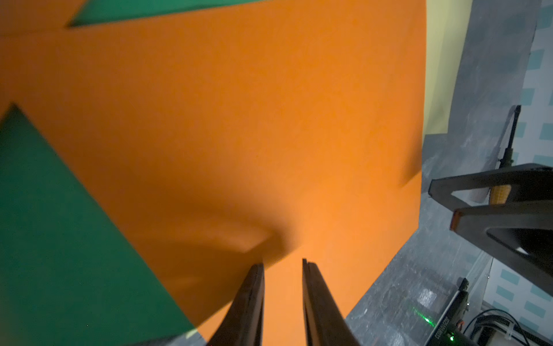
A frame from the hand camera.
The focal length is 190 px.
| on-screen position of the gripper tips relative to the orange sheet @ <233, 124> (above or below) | Below. |
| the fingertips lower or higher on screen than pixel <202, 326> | Higher. |
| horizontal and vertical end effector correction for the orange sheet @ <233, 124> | Left: 1.7 cm, up: 6.9 cm. |
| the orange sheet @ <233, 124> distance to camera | 7.2 cm. |
